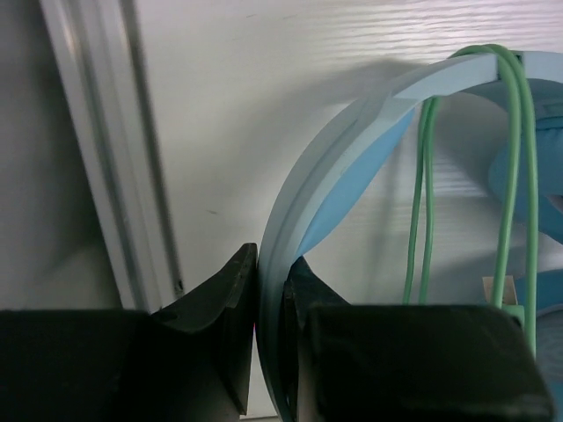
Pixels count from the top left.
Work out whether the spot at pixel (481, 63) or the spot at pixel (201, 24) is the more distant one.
The spot at pixel (201, 24).
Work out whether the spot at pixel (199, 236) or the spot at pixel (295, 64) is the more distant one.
The spot at pixel (199, 236).
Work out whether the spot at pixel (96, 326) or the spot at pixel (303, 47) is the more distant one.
The spot at pixel (303, 47).
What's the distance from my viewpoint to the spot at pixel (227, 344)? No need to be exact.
7 centimetres.
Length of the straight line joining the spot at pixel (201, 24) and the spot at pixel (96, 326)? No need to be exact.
16 centimetres.
